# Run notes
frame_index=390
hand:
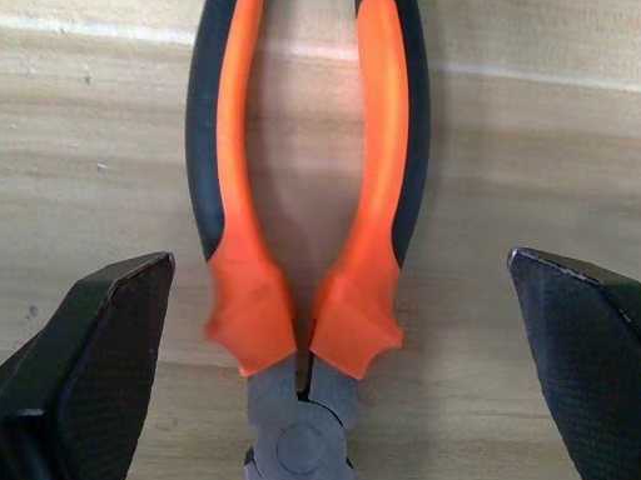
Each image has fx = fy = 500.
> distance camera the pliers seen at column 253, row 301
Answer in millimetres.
Approx. 105 mm.
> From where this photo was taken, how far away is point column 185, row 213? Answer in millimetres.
Approx. 121 mm.
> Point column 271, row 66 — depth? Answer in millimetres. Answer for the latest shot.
Approx. 122 mm.
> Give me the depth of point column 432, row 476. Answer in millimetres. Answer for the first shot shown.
Approx. 130 mm.
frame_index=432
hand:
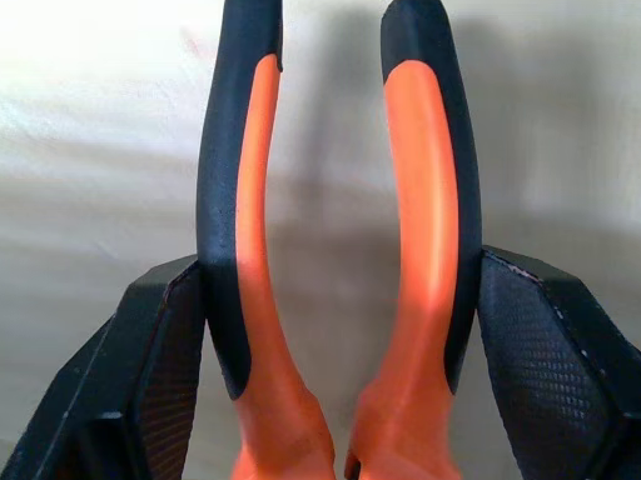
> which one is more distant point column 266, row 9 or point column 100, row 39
Point column 100, row 39.
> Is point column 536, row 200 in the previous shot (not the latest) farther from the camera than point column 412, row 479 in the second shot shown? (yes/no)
Yes.
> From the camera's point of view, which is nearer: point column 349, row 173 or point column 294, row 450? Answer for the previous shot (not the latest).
Point column 294, row 450.
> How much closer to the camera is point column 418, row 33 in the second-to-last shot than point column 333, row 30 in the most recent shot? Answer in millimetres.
25 mm.
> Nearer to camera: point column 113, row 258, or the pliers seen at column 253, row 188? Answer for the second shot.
The pliers seen at column 253, row 188.
